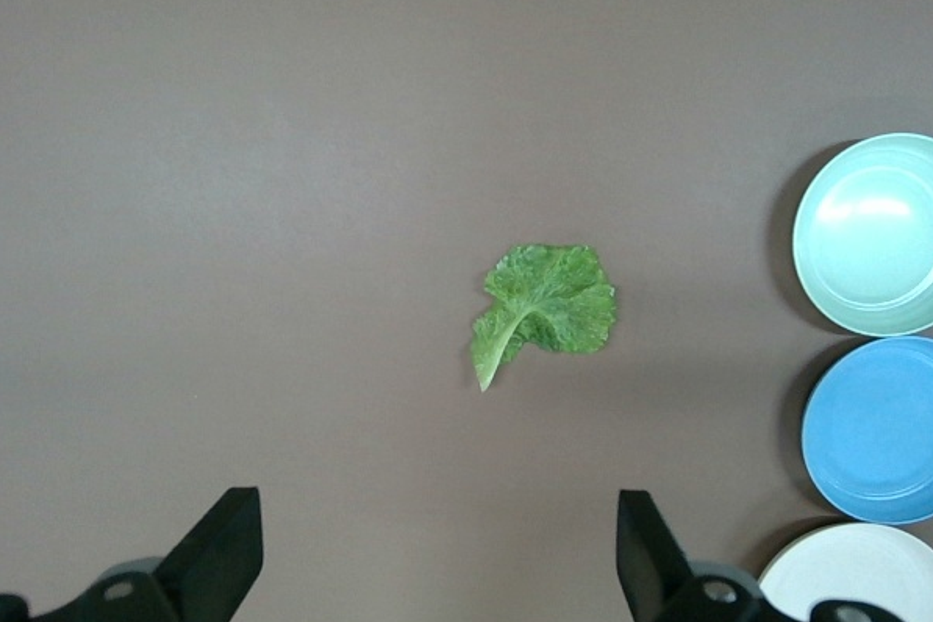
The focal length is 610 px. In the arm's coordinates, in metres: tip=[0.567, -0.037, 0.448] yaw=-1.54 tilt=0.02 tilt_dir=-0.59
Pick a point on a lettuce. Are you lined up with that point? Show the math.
Lettuce: at (543, 308)
Spot straight below the gripper: (462, 325)
Error right in the image ~ 0.081 m
Error up in the image ~ 0.017 m
Image right, in the arm's axes = (cos(yaw), sin(yaw)) = (cos(-1.54), sin(-1.54)) = (0.031, -1.000)
Image up, in the arm's axes = (-sin(yaw), cos(yaw)) = (1.000, 0.031)
Move = error right * image right + error up * image up = 0.081 * (0.031, -1.000) + 0.017 * (1.000, 0.031) = (0.020, -0.080) m
Goal = tip + move = (0.567, -0.037) + (0.020, -0.080) = (0.587, -0.117) m
Distance to move = sqrt(0.020**2 + (-0.080)**2) = 0.082 m
Lined up (within 0.02 m)? 0.082 >= 0.02, so no
